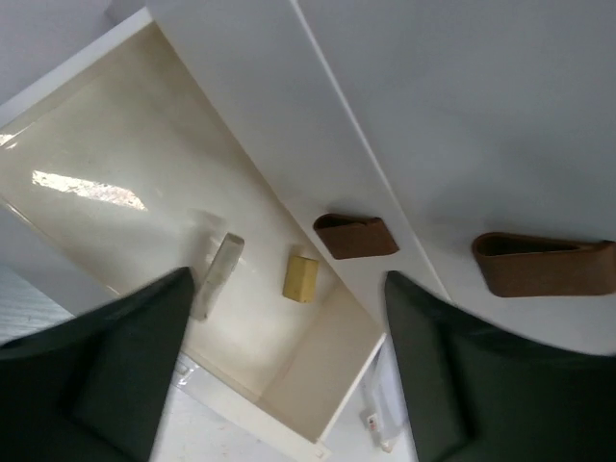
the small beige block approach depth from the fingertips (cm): 6.8
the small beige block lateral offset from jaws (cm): 0.5 right
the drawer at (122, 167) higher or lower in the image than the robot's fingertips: higher
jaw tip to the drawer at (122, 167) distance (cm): 13.3
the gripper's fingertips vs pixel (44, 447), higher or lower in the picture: higher
